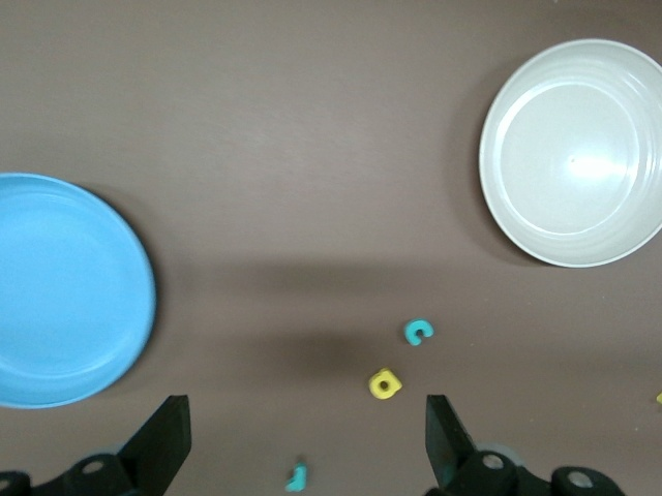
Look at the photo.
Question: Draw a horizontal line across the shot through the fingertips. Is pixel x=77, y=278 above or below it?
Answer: above

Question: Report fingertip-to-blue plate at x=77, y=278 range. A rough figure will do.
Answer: 287 millimeters

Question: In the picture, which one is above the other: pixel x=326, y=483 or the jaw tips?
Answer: the jaw tips

